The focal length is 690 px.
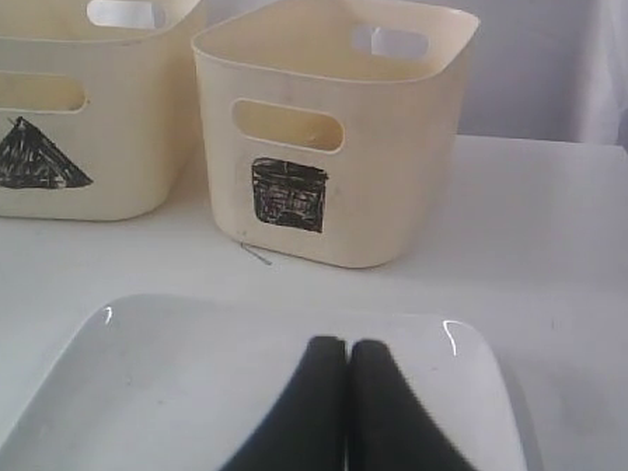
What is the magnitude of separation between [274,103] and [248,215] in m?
0.11

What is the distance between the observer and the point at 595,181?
657mm

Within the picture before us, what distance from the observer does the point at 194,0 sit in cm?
63.7

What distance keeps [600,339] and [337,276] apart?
0.18 meters

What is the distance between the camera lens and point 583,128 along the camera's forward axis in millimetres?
786

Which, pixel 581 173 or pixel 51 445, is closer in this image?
pixel 51 445

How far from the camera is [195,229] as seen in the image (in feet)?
1.87

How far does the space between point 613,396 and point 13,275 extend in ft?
1.34

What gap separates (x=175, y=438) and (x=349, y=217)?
0.637ft

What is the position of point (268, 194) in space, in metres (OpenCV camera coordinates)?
(-0.033, -0.030, 0.503)

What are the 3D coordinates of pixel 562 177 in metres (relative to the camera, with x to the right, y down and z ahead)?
(0.244, -0.057, 0.667)

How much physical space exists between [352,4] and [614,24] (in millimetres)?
293

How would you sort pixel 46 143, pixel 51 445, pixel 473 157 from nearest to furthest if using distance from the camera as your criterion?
1. pixel 51 445
2. pixel 46 143
3. pixel 473 157

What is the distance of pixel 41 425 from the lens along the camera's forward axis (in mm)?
370

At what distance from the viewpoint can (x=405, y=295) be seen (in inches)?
19.41

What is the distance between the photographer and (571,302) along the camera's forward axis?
0.48 metres

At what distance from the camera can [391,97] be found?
0.43 metres

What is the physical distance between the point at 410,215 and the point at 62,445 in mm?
278

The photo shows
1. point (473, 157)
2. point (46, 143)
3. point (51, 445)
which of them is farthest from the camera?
point (473, 157)

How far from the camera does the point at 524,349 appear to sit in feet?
1.45

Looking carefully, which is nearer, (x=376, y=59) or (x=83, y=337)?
(x=83, y=337)

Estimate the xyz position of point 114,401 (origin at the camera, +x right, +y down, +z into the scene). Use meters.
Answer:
(-0.109, 0.091, 0.394)

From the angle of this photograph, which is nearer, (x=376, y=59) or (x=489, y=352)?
(x=489, y=352)
